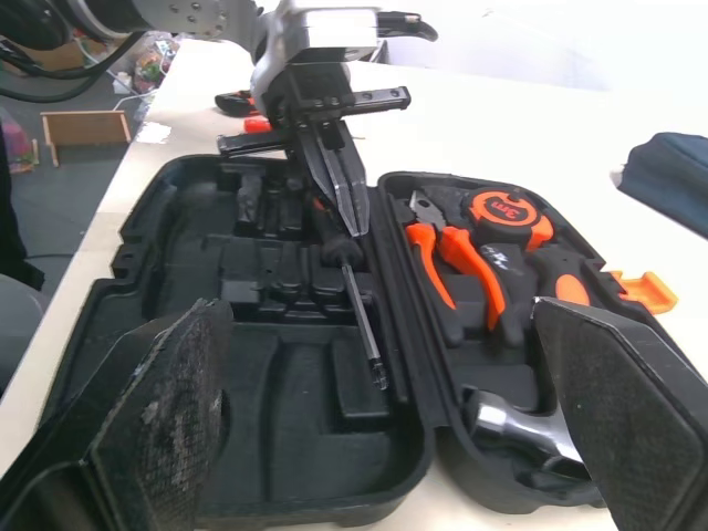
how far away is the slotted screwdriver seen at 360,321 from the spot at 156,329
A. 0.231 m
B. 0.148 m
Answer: B. 0.148 m
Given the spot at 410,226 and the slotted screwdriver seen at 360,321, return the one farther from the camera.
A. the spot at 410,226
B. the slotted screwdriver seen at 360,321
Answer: A. the spot at 410,226
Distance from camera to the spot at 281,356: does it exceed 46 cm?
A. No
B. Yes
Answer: A. No
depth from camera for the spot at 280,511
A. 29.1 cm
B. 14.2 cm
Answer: B. 14.2 cm
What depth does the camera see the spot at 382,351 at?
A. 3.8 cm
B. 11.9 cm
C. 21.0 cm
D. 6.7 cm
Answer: C. 21.0 cm
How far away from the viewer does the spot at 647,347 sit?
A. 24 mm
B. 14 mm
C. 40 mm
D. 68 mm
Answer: D. 68 mm
